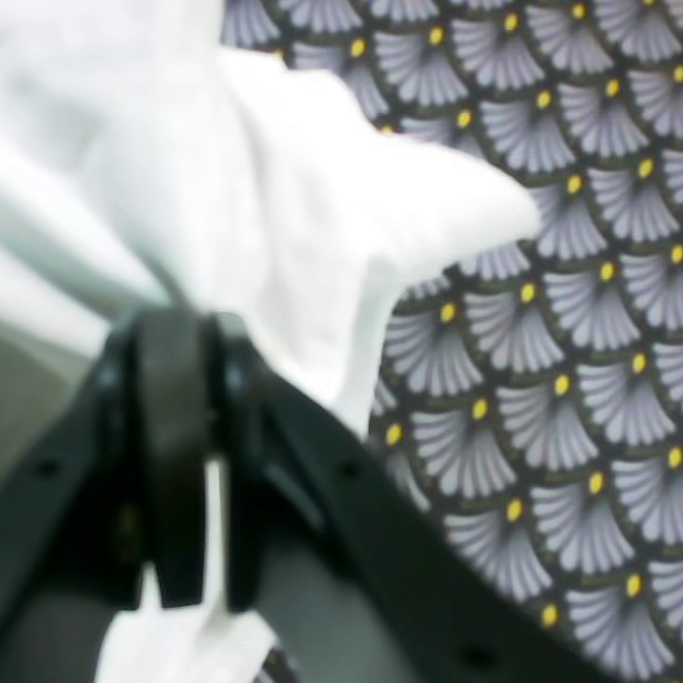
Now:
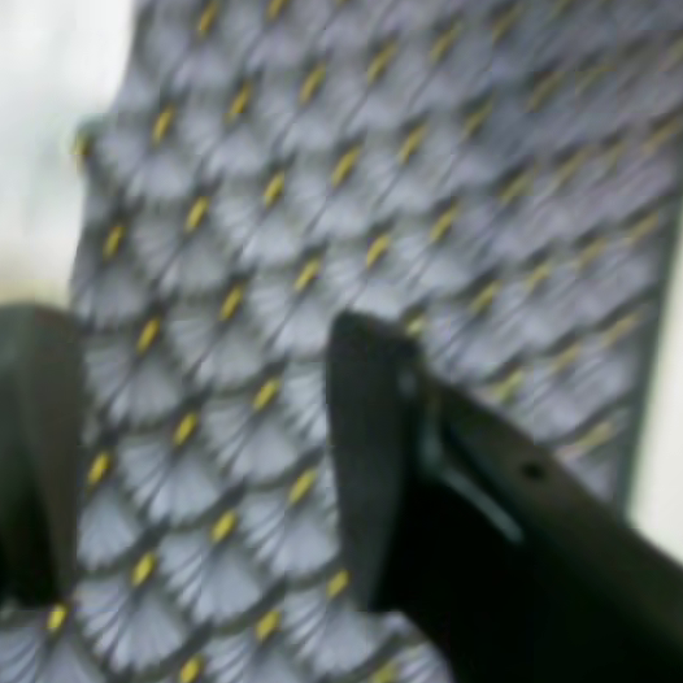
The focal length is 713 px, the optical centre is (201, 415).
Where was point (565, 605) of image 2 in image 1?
on the gripper
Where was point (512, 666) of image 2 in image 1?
on the gripper
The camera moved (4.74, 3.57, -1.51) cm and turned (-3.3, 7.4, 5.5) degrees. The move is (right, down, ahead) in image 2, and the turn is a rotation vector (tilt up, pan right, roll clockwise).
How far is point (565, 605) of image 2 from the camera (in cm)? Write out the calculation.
Match in image 1: it moves with the camera, so can't triangulate
Estimated depth ≈ 6.6 cm
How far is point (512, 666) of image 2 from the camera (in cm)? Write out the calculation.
Match in image 1: it moves with the camera, so can't triangulate
Estimated depth ≈ 7.5 cm
